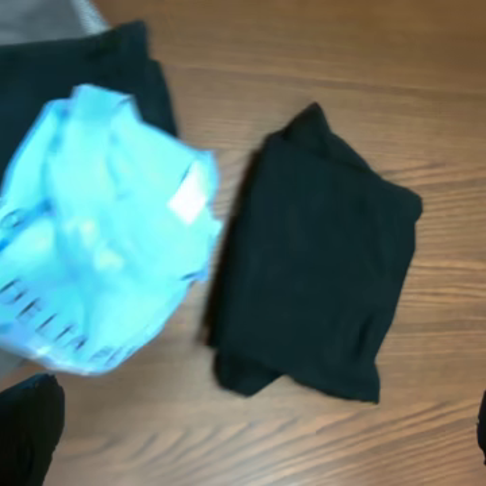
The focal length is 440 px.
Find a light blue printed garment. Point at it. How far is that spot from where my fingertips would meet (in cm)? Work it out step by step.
Where the fingertips would meet: at (270, 399), depth ≈ 9.5 cm
Light blue printed garment: at (78, 262), depth ≈ 29.6 cm
Ahead = object depth − fingertip depth = 29.6 − 9.5 = 20.1 cm
Right of the fingertips ≈ -13.2 cm
Down from the fingertips ≈ -2.1 cm
Distance = √(ahead² + right² + down²) = √(20.1² + (-13.2)² + (-2.1)²) = 24.1 cm
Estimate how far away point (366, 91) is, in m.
0.524
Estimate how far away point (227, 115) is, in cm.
47.5
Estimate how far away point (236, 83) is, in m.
0.483
